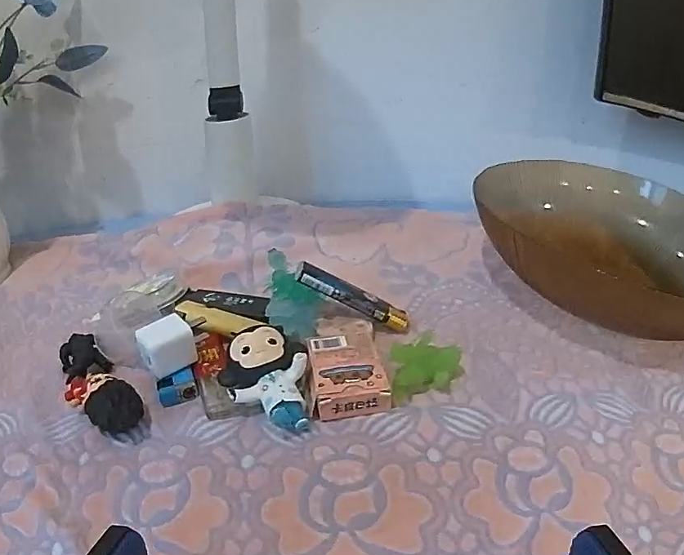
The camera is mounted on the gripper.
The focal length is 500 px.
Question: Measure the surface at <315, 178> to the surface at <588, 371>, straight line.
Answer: Approximately 374 mm.

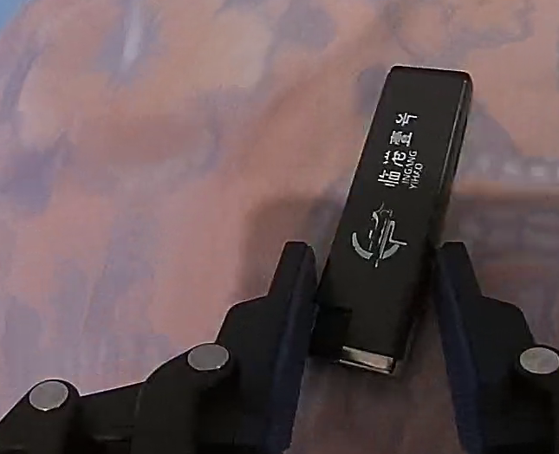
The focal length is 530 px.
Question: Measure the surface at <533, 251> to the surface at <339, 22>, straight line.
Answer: Approximately 84 mm.

